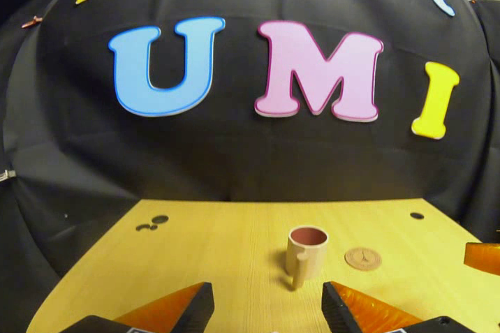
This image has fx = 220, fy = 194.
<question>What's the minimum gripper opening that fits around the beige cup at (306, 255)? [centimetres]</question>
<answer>Something like 6.6 centimetres.</answer>
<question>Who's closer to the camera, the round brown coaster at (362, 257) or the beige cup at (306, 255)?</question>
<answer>Pretty sure it's the beige cup.</answer>
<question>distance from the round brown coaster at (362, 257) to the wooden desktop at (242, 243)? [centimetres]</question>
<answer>~28.8 centimetres</answer>
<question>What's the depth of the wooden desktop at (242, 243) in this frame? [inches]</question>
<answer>The depth is 20.3 inches.</answer>
